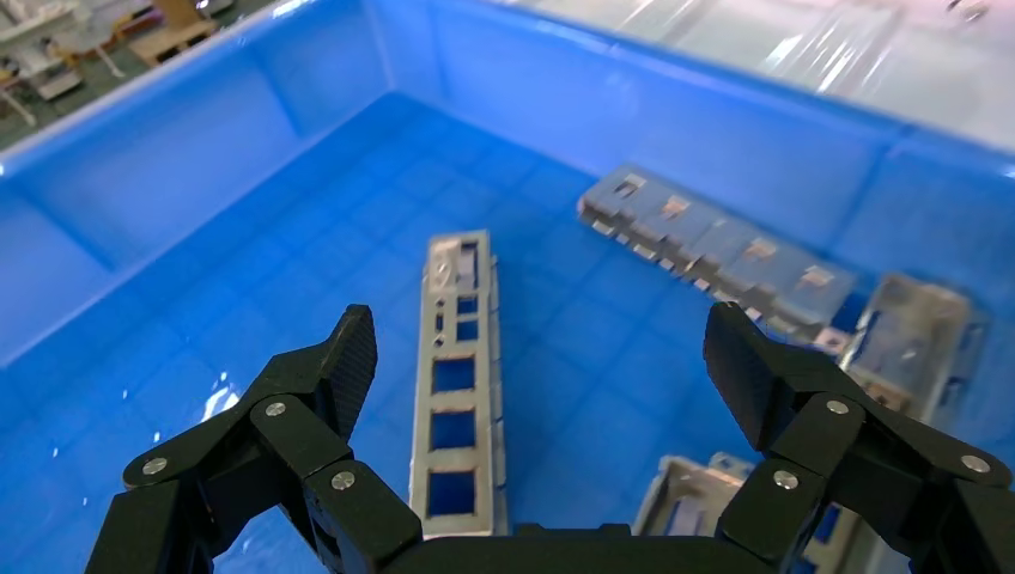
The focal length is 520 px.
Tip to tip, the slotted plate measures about 0.118 m.
